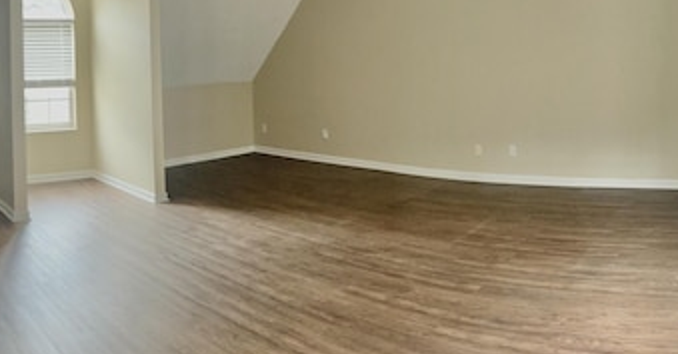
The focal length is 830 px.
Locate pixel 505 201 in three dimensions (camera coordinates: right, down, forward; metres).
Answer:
(1.54, 0.22, 7.82)

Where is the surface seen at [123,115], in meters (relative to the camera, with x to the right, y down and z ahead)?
(-2.22, -0.64, 8.39)

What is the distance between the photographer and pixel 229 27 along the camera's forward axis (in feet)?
32.0

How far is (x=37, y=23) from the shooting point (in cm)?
879

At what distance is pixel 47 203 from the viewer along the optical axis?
307 inches

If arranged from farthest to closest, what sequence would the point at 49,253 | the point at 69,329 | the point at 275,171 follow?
the point at 275,171 > the point at 49,253 > the point at 69,329

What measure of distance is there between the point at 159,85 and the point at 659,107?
469 centimetres

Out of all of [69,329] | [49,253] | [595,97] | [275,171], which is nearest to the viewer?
[69,329]

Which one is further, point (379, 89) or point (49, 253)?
point (379, 89)

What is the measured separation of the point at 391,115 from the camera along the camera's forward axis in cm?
951

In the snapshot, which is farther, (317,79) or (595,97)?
(317,79)

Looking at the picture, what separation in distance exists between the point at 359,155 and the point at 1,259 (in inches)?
201

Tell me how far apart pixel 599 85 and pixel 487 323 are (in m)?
4.45

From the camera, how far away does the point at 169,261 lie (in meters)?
5.70

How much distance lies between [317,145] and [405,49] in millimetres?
1854

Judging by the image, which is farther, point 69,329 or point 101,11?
point 101,11

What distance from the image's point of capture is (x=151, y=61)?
7.64 meters

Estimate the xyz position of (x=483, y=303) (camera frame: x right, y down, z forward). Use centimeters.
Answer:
(81, 72, 474)

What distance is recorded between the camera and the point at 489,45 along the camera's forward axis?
28.3 feet

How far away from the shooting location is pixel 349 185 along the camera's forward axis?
29.0ft

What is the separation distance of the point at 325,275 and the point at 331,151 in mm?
5005

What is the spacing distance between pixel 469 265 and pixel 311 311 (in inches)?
56.6

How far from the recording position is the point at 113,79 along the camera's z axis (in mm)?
8548
